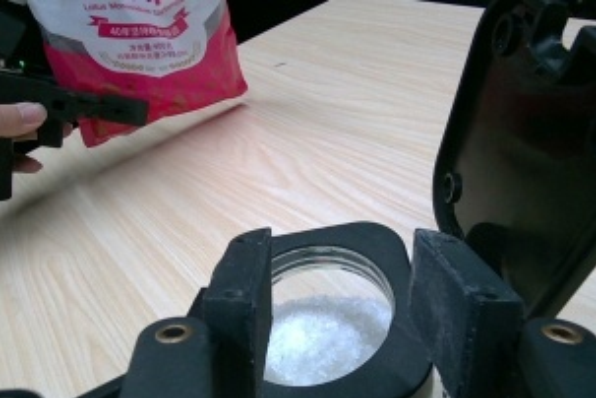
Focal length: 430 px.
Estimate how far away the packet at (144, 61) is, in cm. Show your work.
Physical span: about 15.0 cm
Endpoints: (48, 61), (237, 61)
Apparent span = 237 - 48 = 189 px
Distance = focal length * physical span / apparent span = 430 * 15.0 / 189 = 34.1 cm
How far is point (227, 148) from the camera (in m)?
0.39
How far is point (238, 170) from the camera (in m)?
0.36
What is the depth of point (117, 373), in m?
0.24
